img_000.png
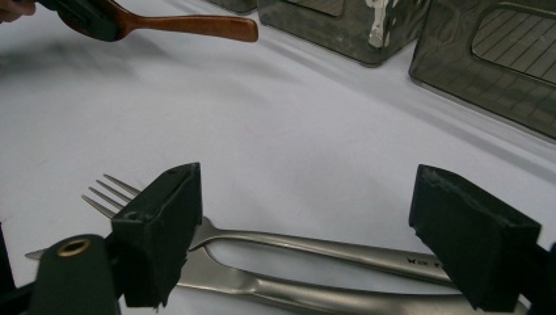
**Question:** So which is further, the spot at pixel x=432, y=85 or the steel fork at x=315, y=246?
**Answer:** From the camera's viewpoint, the farther of the spot at pixel x=432, y=85 and the steel fork at x=315, y=246 is the spot at pixel x=432, y=85.

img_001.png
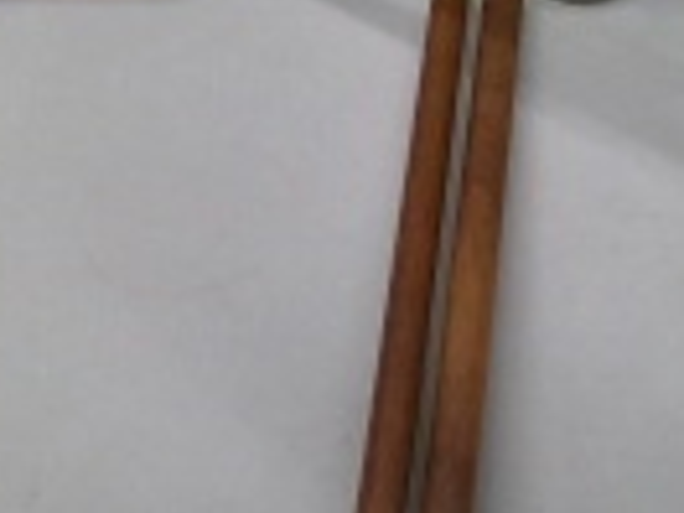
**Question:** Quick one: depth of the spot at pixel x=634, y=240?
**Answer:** The spot at pixel x=634, y=240 appears at a camera distance of 188 mm.

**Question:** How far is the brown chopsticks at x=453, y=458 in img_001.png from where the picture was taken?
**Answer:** The camera is separated from the brown chopsticks at x=453, y=458 in img_001.png by 151 mm.

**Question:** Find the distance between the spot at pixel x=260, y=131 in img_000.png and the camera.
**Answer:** Seen from the camera, the spot at pixel x=260, y=131 in img_000.png lies at a depth of 194 mm.

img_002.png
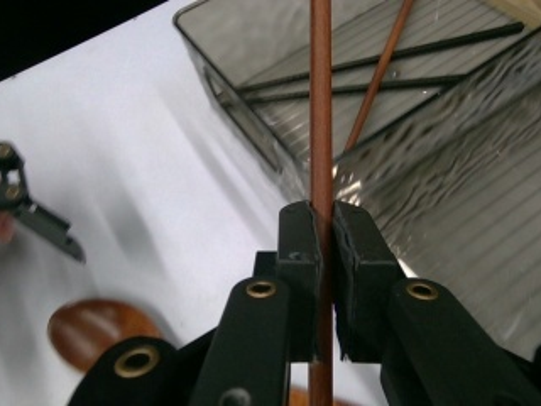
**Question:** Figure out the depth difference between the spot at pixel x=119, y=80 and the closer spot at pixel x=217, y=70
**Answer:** The distance from the camera to the spot at pixel x=119, y=80 exceeds that to the spot at pixel x=217, y=70 by 125 mm.

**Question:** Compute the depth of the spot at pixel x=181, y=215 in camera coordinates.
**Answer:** Seen from the camera, the spot at pixel x=181, y=215 lies at a depth of 255 mm.

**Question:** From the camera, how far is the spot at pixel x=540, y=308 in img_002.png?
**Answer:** The depth of the spot at pixel x=540, y=308 in img_002.png is 189 mm.

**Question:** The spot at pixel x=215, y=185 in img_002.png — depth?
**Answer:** The depth of the spot at pixel x=215, y=185 in img_002.png is 262 mm.

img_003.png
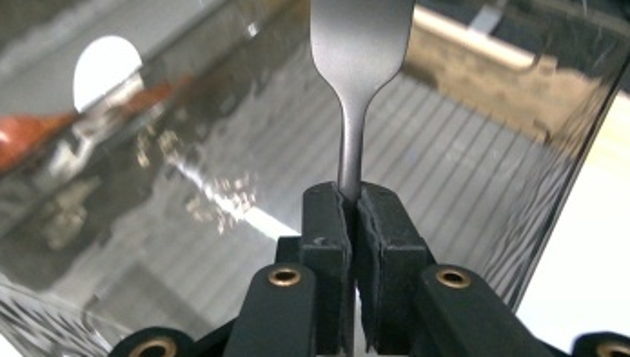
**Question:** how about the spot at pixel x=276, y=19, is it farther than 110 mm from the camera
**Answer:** yep

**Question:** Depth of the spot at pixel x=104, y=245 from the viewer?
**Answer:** The scene depth at the spot at pixel x=104, y=245 is 211 mm.

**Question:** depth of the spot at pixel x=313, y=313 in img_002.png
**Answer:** The estimated depth of the spot at pixel x=313, y=313 in img_002.png from the camera is 73 mm.

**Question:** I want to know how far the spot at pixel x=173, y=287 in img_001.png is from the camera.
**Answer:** From where the picture was taken, the spot at pixel x=173, y=287 in img_001.png is about 186 mm away.

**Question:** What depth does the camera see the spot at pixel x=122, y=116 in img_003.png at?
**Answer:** From where the picture was taken, the spot at pixel x=122, y=116 in img_003.png is about 181 mm away.

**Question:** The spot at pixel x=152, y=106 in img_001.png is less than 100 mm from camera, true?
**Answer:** nope

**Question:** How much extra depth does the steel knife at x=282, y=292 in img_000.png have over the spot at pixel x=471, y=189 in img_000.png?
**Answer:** With the spot at pixel x=471, y=189 in img_000.png set to zero depth, the steel knife at x=282, y=292 in img_000.png sits at 43 mm.

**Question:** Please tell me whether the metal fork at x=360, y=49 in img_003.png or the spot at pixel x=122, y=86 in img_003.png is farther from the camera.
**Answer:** Looking at the metal fork at x=360, y=49 in img_003.png and the spot at pixel x=122, y=86 in img_003.png, the one further back is the spot at pixel x=122, y=86 in img_003.png.

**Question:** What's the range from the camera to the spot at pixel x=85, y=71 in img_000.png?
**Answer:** The range from the camera to the spot at pixel x=85, y=71 in img_000.png is 278 mm.

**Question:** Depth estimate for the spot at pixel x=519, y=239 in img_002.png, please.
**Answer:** From the lens, the spot at pixel x=519, y=239 in img_002.png is about 207 mm away.

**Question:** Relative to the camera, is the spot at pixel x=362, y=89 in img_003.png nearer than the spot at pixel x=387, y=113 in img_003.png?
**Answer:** yep

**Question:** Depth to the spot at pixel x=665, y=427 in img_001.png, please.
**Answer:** From the lens, the spot at pixel x=665, y=427 in img_001.png is about 162 mm away.

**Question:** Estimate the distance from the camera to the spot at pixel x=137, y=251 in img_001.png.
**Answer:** The picture puts the spot at pixel x=137, y=251 in img_001.png at a depth of 193 mm.

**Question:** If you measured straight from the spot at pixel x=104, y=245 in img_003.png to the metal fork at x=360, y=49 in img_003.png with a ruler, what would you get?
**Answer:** Straight-line distance, the spot at pixel x=104, y=245 in img_003.png to the metal fork at x=360, y=49 in img_003.png: 191 mm.

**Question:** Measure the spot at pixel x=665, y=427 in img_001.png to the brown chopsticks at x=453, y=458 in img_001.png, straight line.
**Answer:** Going straight from the spot at pixel x=665, y=427 in img_001.png to the brown chopsticks at x=453, y=458 in img_001.png covers 33 mm.

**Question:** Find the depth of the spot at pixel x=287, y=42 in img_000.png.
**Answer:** In camera coordinates, the spot at pixel x=287, y=42 in img_000.png has a depth of 270 mm.

